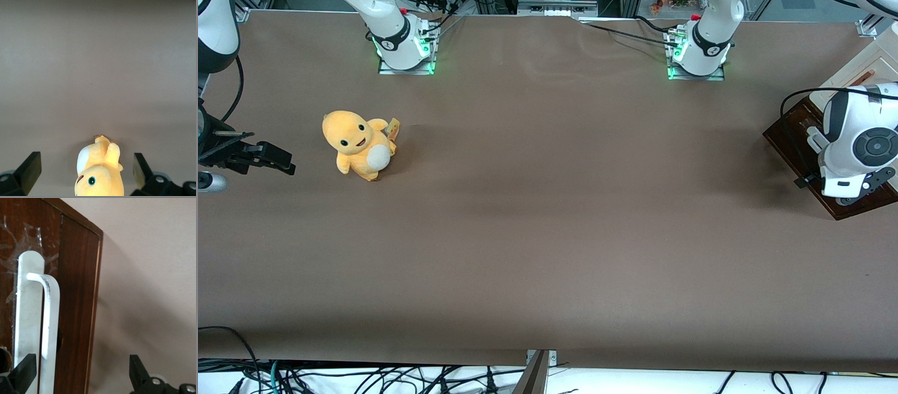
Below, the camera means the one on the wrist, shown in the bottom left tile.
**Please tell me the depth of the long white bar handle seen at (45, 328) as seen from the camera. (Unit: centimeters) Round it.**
Its depth is about 14 cm.

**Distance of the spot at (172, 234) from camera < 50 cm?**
yep

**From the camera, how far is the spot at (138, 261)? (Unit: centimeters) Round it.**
I'd estimate 27 cm.

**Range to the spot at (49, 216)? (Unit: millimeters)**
Approximately 163 mm.

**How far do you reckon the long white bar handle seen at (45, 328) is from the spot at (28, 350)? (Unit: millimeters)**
I get 29 mm.

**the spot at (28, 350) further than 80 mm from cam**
yep

